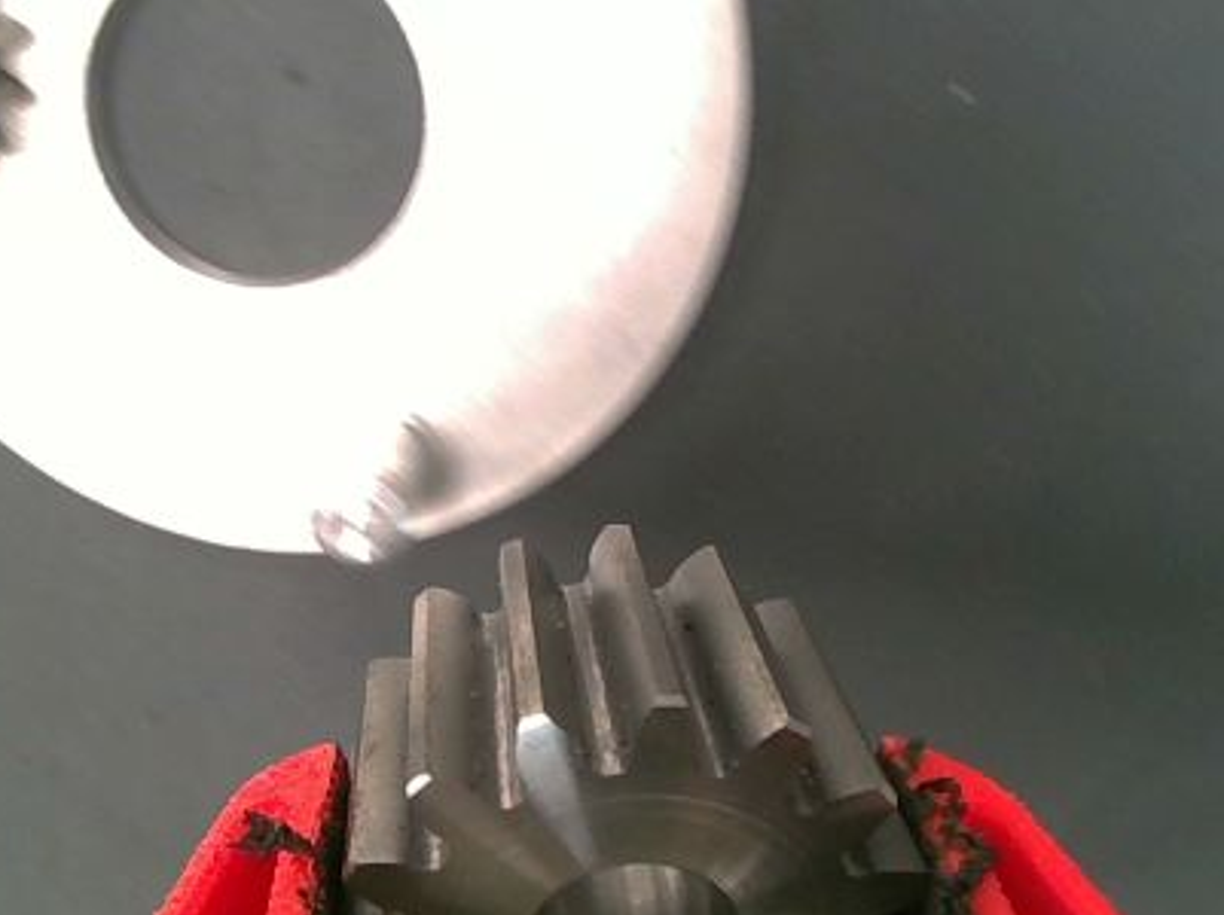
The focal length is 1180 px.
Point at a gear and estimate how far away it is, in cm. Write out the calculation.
Position in the image: (633, 858)
Edges: (351, 825), (915, 845)
Apparent size = sqrt((915 - 351)^2 + (845 - 825)^2) = 564 px
Physical size ≈ 3.9 cm
Distance = focal length * physical size / apparent size = 1180 * 3.9 / 564 = 8.2 cm
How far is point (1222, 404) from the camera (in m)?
0.179
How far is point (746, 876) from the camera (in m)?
0.081
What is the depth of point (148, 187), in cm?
18.3
